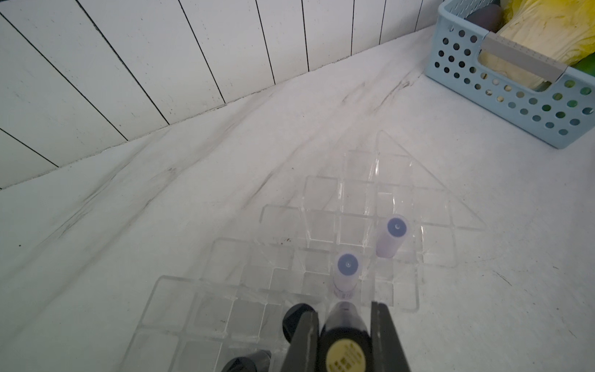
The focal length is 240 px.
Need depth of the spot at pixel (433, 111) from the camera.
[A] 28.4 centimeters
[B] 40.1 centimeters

A

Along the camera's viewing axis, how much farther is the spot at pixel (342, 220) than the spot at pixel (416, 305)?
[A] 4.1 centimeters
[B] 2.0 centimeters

A

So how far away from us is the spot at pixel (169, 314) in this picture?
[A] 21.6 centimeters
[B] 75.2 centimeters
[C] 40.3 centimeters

A

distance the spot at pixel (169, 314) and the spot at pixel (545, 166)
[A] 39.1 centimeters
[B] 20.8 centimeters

A

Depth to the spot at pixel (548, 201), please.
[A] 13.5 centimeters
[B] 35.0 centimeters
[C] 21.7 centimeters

C

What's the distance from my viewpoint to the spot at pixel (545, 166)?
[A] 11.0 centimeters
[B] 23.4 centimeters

B

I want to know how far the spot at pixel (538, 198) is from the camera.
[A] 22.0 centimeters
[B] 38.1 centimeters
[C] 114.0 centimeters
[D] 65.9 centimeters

A

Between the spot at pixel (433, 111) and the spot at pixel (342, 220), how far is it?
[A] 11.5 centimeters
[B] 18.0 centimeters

B

